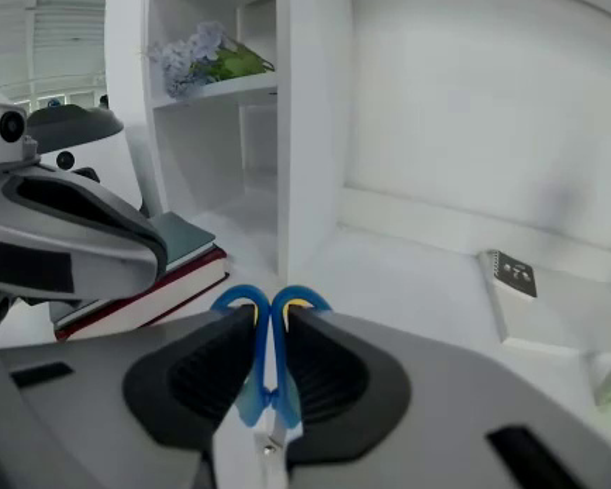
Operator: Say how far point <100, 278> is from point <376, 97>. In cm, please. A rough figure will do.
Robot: Roughly 44 centimeters.
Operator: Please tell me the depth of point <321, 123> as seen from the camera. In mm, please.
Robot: I'd say 241 millimeters.
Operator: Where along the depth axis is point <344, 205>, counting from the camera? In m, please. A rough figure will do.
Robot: Close to 0.44 meters.
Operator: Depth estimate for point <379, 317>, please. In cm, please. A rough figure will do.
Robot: The depth is 27 centimeters.
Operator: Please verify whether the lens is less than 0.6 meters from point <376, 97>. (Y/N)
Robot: Y
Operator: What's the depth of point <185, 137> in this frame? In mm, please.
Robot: Point <185, 137> sits about 331 millimeters away.
